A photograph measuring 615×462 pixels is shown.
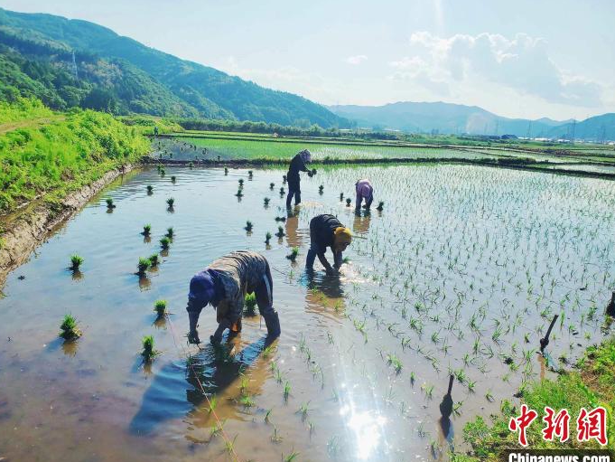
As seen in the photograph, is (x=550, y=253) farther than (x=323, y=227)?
Yes

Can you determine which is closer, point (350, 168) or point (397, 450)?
point (397, 450)

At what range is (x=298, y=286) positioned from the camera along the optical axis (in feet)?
29.3

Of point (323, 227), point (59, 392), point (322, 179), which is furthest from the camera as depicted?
point (322, 179)

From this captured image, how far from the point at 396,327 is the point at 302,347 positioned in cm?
197

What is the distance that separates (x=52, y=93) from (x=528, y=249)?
3028 inches

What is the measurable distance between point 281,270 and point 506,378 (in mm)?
5527

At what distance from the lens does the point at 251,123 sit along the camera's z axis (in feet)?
225

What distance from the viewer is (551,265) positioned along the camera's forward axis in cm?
1109

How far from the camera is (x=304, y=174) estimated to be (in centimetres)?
2592

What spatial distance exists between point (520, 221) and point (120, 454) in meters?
16.1

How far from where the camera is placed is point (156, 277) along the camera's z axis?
9005mm

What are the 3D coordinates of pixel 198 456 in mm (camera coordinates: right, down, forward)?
(-1223, 2517, 4300)

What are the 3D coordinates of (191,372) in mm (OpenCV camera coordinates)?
(-1692, 2075, 5632)

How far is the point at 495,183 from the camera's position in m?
25.5

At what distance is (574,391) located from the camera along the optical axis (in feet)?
17.9

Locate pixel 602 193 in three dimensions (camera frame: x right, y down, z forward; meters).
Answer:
(17.90, -2.30, 23.37)

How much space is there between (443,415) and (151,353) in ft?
14.1

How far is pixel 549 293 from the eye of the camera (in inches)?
362

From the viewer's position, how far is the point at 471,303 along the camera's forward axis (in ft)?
27.8

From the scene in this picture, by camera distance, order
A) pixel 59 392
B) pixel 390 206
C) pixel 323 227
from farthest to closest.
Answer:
pixel 390 206
pixel 323 227
pixel 59 392

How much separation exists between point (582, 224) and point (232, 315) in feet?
53.3

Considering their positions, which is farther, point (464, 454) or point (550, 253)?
point (550, 253)
